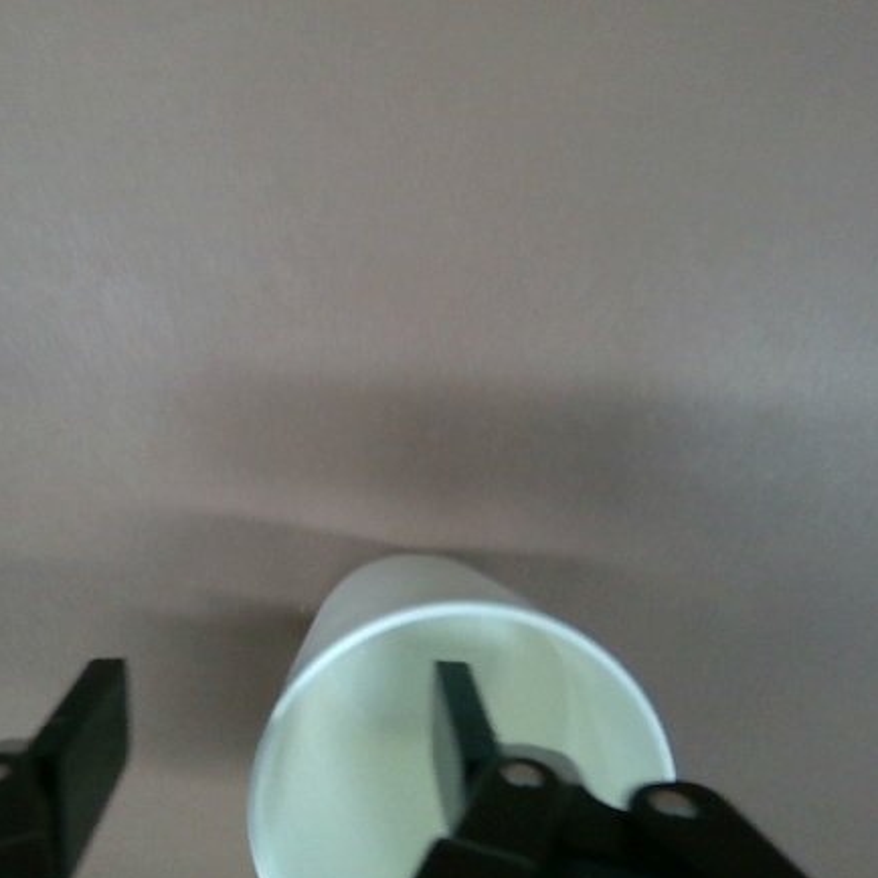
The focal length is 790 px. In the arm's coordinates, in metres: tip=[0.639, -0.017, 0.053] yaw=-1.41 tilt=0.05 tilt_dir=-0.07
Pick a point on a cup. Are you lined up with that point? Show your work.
Cup: at (344, 804)
Going straight down, the gripper lands at: (276, 723)
Error right in the picture ≈ 0.015 m
Error up in the picture ≈ -0.032 m
Picture right, in the arm's axes = (cos(yaw), sin(yaw)) = (cos(-1.41), sin(-1.41)) = (0.160, -0.987)
Picture up, in the arm's axes = (-sin(yaw), cos(yaw)) = (0.987, 0.160)
Move = error right × picture right + error up × picture up = 0.015 × (0.160, -0.987) + (-0.032) × (0.987, 0.160) = (-0.029, -0.020) m
New position = tip + move = (0.639, -0.017) + (-0.029, -0.020) = (0.610, -0.037) m
Distance to move = √((-0.029)² + (-0.020)²) = 0.035 m
Lined up (within 0.02 m)? 0.035 ≥ 0.02, so no
